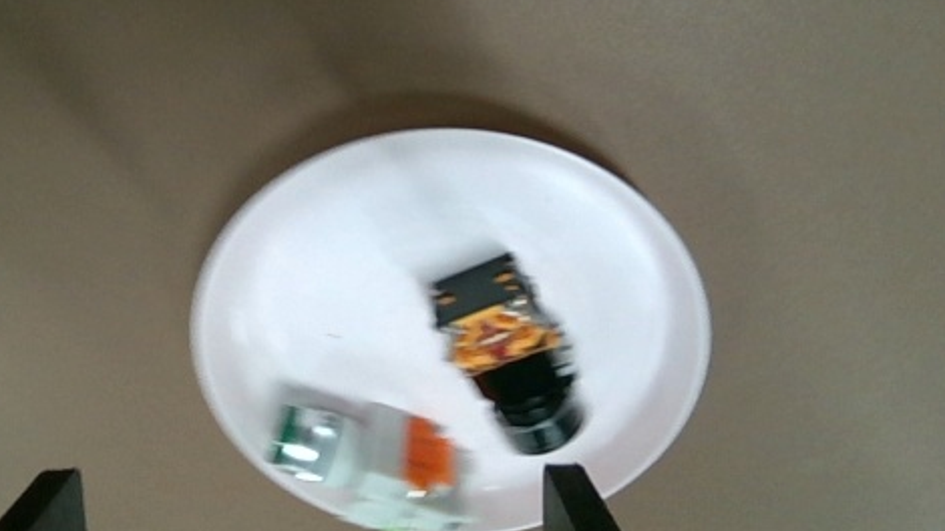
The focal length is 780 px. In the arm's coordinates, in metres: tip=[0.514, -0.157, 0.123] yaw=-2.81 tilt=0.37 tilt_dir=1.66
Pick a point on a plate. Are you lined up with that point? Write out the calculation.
Plate: pixel (312, 294)
Where the gripper would land: (360, 207)
Gap right in the picture ~ -0.020 m
Gap up in the picture ~ -0.039 m
Picture right, in the arm's axes = (cos(yaw), sin(yaw)) = (cos(-2.81), sin(-2.81)) = (-0.946, -0.326)
Picture up, in the arm's axes = (-sin(yaw), cos(yaw)) = (0.326, -0.946)
Move = gap right * picture right + gap up * picture up = -0.020 * (-0.946, -0.326) + (-0.039) * (0.326, -0.946) = (0.006, 0.043) m
Target = tip + move = (0.514, -0.157) + (0.006, 0.043) = (0.520, -0.114) m
Length of the move = sqrt(0.006**2 + 0.043**2) = 0.043 m
Lined up (within 0.02 m)? 0.043 >= 0.02, so no
